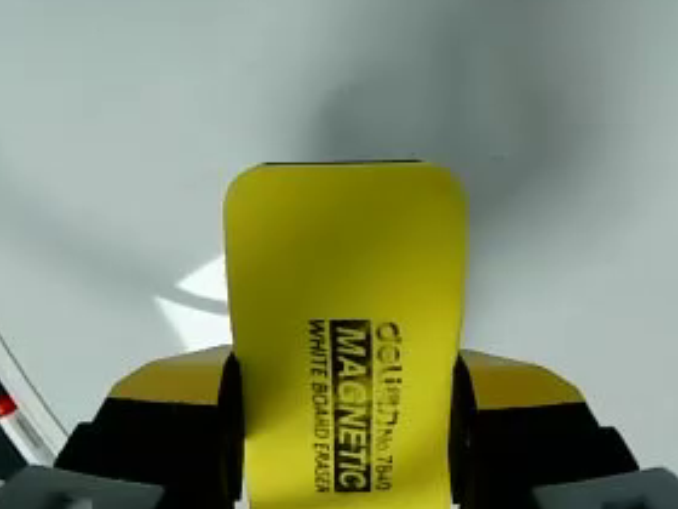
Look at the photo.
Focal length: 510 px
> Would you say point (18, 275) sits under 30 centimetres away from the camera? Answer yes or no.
Yes.
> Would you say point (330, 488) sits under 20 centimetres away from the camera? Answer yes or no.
Yes.
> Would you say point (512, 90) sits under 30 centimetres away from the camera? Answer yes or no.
Yes.
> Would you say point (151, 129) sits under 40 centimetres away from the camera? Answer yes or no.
Yes.
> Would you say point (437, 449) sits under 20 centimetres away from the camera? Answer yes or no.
Yes.
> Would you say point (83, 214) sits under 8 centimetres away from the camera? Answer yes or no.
No.
